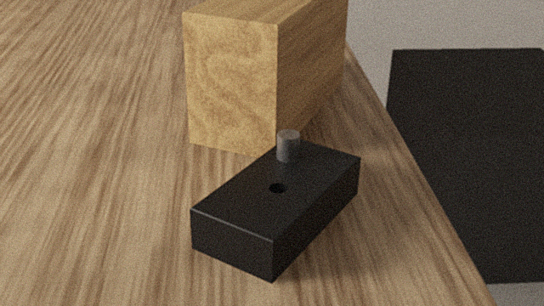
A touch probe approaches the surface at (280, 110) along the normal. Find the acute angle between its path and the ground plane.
0 degrees
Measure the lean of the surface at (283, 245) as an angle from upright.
0 degrees
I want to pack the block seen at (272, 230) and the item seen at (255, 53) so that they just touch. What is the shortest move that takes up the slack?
11 mm
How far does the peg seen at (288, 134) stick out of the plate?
13 mm
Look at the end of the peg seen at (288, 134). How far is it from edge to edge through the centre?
11 mm
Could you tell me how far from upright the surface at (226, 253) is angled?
0 degrees
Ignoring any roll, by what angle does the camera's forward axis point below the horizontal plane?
29 degrees
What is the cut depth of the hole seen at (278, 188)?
5 mm
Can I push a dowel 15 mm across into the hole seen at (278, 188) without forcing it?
No
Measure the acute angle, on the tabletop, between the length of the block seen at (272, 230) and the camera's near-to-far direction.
32 degrees
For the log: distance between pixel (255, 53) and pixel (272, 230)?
108 mm
